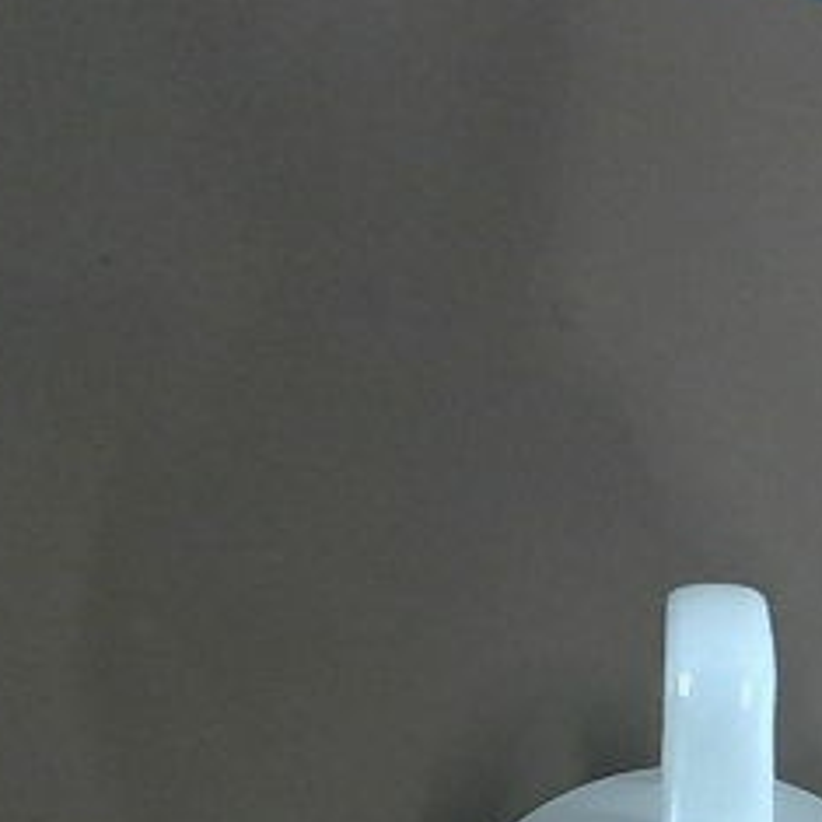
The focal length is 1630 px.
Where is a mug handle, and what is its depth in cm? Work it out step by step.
Pixel: (722, 673)
Edges: (666, 715), (771, 717)
Apparent size = sqrt((771 - 666)^2 + (717 - 715)^2) = 105 px
True size: about 1.4 cm
Distance = focal length * true size / apparent size = 1630 * 1.4 / 105 = 21.7 cm
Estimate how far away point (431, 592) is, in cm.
28.4
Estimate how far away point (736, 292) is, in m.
0.277
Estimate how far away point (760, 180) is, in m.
0.276
